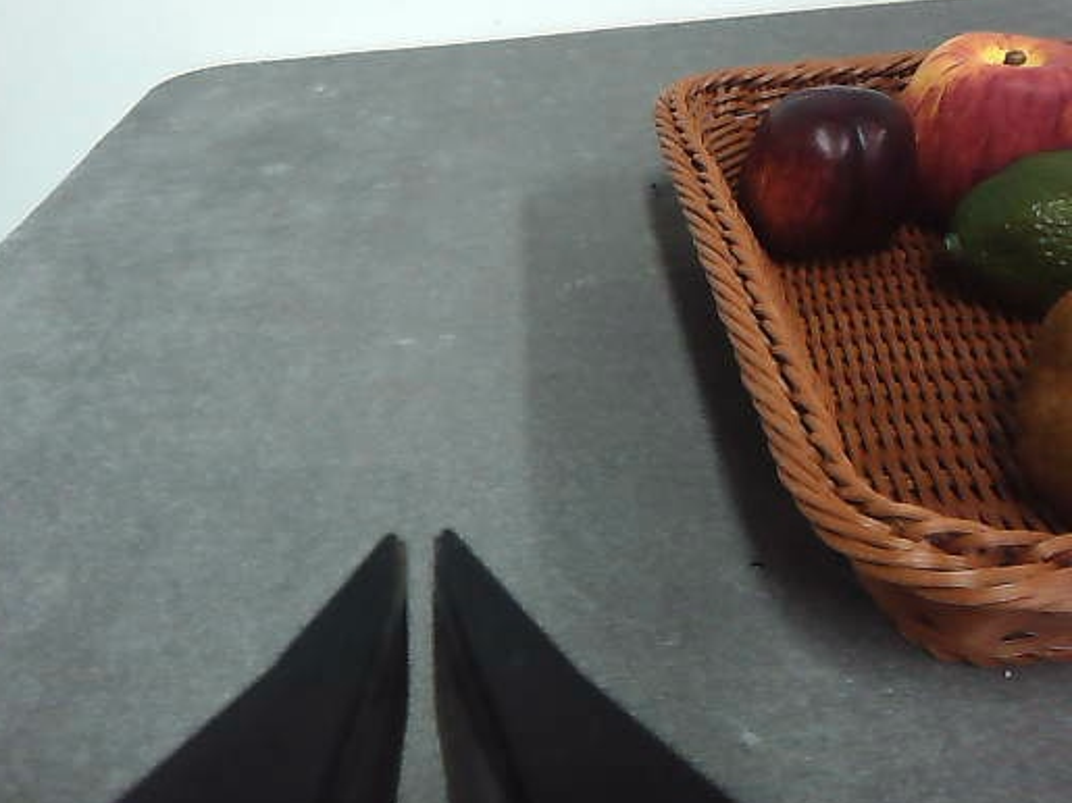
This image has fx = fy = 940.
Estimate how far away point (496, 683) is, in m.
0.085
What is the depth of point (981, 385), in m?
0.301
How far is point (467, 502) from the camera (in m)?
0.300
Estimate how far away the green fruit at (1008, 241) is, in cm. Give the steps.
True span: about 4.5 cm
Opposite edges: (1008, 167), (1008, 300)
Apparent span = 300 - 167 = 133 px
Depth = focal length * true span / apparent span = 940 * 4.5 / 133 = 31.8 cm
